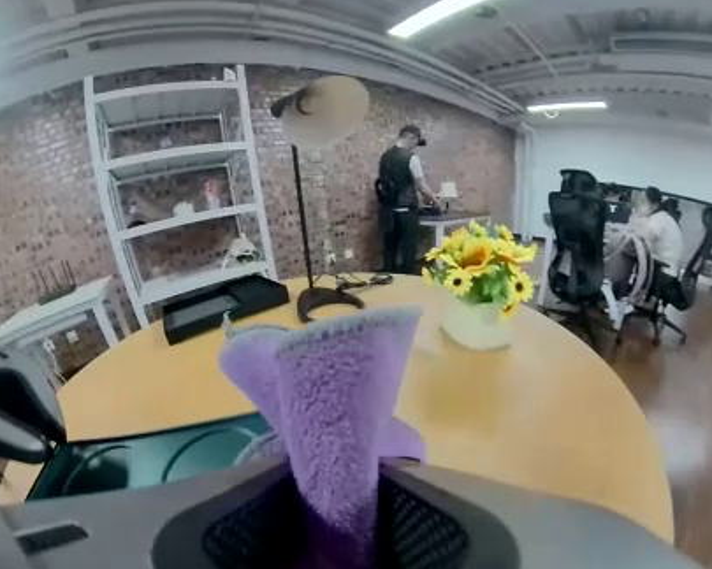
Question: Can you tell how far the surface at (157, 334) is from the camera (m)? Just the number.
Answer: 0.5

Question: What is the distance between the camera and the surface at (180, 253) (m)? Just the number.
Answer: 2.0

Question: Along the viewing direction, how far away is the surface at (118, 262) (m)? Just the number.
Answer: 1.2

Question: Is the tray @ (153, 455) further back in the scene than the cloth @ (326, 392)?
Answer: Yes

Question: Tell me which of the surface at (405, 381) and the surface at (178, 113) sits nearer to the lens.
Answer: surface at (405, 381)

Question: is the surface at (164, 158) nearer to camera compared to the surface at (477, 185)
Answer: Yes

